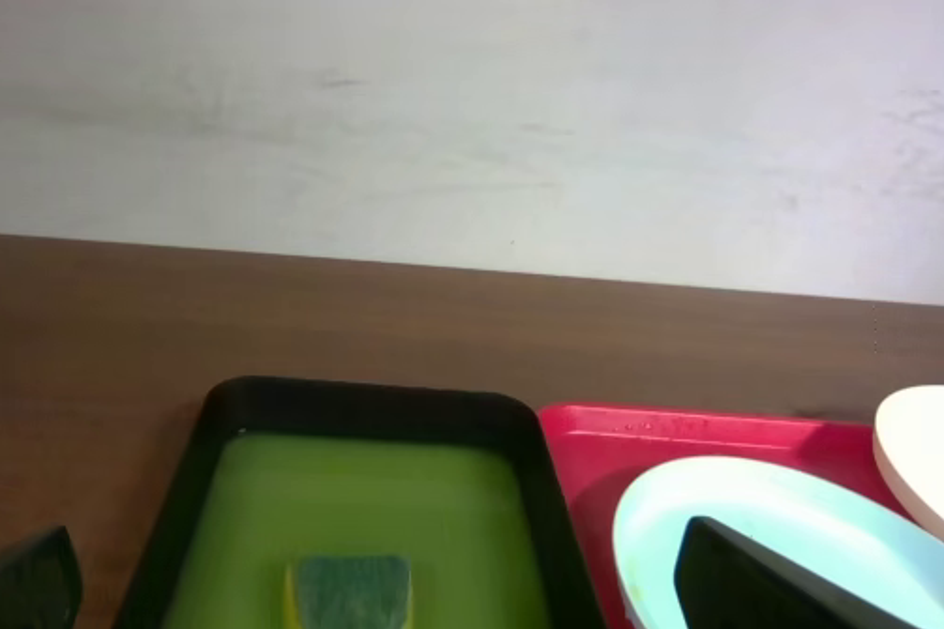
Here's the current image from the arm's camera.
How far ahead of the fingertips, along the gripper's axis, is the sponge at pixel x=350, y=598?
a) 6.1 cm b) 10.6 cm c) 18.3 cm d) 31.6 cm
b
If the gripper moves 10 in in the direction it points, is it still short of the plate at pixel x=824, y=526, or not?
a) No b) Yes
a
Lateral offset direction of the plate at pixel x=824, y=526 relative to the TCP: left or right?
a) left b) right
b
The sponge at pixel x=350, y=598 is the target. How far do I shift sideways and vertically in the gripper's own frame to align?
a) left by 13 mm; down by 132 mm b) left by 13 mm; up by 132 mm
a
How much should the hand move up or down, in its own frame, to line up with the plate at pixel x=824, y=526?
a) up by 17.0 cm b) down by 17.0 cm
b
